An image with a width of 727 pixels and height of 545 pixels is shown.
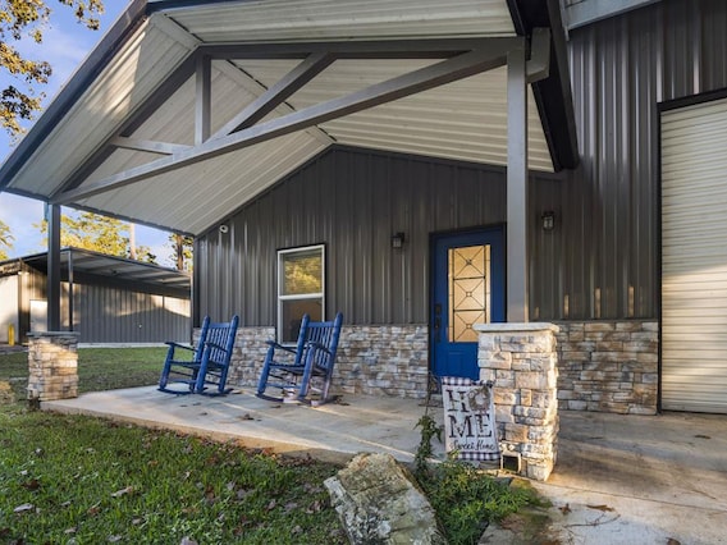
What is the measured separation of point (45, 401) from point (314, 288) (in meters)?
3.18

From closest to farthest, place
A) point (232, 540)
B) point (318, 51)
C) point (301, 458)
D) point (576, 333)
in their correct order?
point (232, 540)
point (301, 458)
point (318, 51)
point (576, 333)

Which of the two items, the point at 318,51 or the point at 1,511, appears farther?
the point at 318,51

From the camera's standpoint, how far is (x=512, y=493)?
2.08 metres

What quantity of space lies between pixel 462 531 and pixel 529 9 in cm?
259

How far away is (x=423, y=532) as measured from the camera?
6.20ft

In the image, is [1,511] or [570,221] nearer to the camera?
[1,511]

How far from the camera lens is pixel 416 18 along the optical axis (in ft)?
9.36

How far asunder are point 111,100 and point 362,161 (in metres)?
2.75

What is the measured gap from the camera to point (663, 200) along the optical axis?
13.9 feet

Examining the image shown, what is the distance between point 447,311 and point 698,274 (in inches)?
93.0

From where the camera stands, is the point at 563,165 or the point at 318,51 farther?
the point at 563,165

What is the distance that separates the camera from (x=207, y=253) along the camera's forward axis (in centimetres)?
730

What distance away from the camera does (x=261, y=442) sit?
3.20 m

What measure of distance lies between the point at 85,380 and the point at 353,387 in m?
4.13

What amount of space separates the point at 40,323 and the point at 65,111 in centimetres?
1084

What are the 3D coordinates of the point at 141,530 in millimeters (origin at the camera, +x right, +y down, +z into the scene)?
(-1054, 1226, 2226)

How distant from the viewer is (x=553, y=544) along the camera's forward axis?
5.55 feet

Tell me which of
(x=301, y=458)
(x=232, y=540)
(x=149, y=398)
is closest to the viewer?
(x=232, y=540)

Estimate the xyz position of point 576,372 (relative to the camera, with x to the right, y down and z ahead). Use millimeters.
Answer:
(1990, 937, 4241)

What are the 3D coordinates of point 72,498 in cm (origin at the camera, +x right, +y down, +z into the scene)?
(-161, 125, 261)

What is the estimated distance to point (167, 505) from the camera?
245 cm

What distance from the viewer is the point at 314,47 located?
11.7 feet
